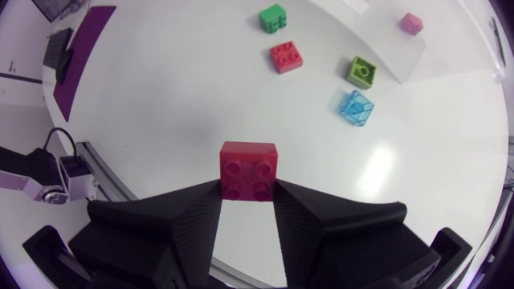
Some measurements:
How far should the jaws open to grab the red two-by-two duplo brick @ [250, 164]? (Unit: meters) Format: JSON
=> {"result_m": 0.030}
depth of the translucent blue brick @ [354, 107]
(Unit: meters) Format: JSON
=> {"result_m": 0.186}
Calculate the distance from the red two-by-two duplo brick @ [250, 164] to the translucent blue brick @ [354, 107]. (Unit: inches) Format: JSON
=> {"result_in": 6.2}
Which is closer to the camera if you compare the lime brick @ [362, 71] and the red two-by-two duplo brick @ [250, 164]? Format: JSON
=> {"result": "red two-by-two duplo brick"}
